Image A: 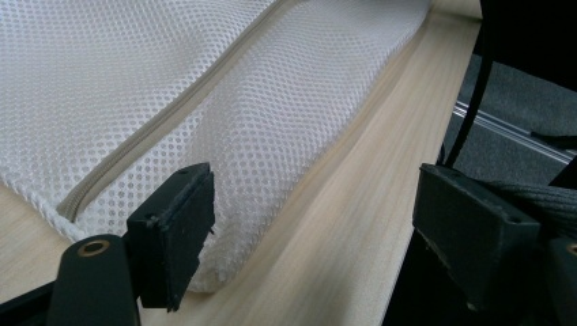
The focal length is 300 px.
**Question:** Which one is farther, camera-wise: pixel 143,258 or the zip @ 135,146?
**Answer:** The zip @ 135,146.

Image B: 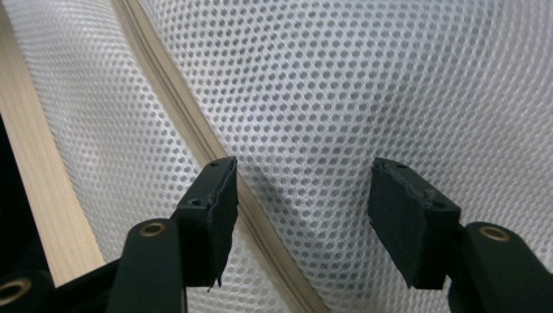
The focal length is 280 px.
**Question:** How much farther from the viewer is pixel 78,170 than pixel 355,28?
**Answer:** 3.5 centimeters.

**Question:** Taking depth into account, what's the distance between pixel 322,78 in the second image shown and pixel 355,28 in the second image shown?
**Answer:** 2.0 centimeters.

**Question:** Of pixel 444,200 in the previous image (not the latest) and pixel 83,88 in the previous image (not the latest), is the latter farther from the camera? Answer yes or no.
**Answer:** Yes.

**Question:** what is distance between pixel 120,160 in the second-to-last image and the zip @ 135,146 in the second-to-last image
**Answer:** 1.0 centimeters.

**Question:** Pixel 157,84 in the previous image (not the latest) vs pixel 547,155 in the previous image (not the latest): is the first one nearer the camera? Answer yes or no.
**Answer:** Yes.

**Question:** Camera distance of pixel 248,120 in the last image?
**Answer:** 10.3 centimeters.

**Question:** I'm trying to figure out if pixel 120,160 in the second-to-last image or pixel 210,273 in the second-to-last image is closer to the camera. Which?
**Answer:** Pixel 210,273 in the second-to-last image.

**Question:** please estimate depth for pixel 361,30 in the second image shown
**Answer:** 9.6 centimeters.

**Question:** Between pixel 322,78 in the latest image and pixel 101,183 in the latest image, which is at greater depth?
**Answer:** Pixel 101,183 in the latest image.

